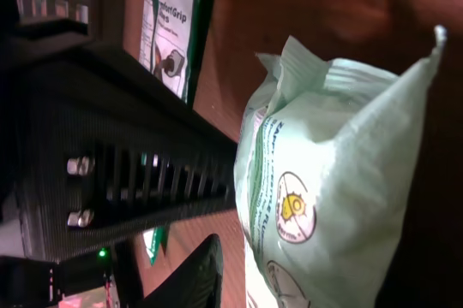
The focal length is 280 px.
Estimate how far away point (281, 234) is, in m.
0.07
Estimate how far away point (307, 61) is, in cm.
8.5
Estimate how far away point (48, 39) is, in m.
0.09
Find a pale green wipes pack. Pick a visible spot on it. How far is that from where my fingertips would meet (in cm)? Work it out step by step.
Where the fingertips would meet: at (271, 254), depth ≈ 9.5 cm
Pale green wipes pack: at (332, 124), depth ≈ 6.9 cm
Forward = object depth − fingertip depth = 6.9 − 9.5 = -2.6 cm
Right of the fingertips ≈ 1.5 cm
Down from the fingertips ≈ -4.2 cm
Straight-line distance = √(forward² + right² + down²) = √((-2.6)² + 1.5² + (-4.2)²) = 5.2 cm
